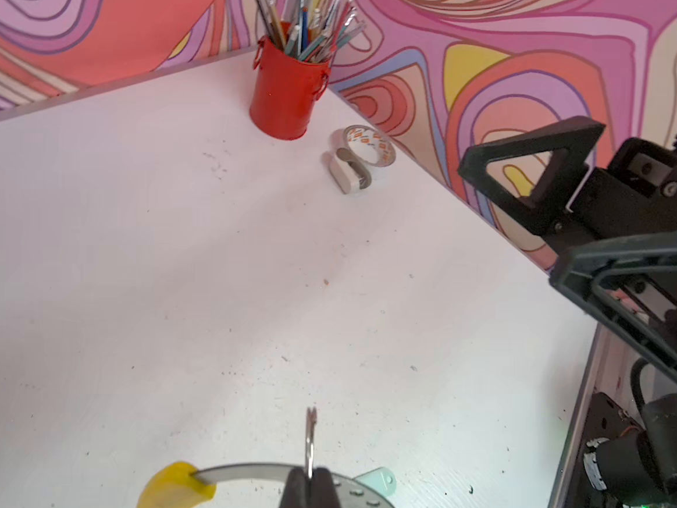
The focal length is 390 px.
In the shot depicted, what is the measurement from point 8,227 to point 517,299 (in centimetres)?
62.8

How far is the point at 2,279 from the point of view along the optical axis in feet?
1.086

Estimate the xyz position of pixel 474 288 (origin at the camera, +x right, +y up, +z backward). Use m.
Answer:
(0.188, -0.046, -0.564)

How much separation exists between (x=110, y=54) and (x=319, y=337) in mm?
465

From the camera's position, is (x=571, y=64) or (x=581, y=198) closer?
(x=581, y=198)

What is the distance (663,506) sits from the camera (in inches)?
17.16

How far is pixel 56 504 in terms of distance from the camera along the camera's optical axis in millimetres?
260

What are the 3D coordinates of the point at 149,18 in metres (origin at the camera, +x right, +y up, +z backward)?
(-0.269, 0.310, -0.544)

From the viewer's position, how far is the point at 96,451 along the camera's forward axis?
0.942 feet

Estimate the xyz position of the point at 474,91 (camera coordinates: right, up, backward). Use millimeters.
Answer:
(216, 244, -664)

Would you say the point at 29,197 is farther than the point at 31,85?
No

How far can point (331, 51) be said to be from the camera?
0.525 m

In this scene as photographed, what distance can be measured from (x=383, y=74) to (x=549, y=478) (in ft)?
2.078

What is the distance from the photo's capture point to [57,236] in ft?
1.224

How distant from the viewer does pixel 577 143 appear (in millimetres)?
231

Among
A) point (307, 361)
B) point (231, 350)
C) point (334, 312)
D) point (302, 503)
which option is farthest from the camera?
point (334, 312)

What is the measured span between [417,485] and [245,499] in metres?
0.166

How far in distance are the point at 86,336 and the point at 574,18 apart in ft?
2.235

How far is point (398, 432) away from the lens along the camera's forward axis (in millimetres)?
397

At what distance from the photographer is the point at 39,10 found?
16.93 inches

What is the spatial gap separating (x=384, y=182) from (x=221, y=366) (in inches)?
14.89

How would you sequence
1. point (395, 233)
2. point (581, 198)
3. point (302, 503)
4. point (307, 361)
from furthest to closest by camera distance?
point (395, 233) > point (307, 361) > point (581, 198) > point (302, 503)

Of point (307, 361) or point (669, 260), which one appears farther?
point (307, 361)
